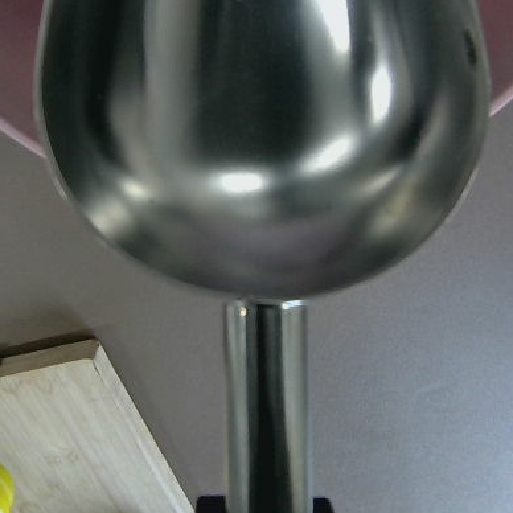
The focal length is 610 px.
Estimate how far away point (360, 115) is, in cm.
10.7
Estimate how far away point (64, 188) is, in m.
0.119
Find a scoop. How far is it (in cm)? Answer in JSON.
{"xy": [263, 66], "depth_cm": 10.2}
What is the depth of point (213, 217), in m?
0.108
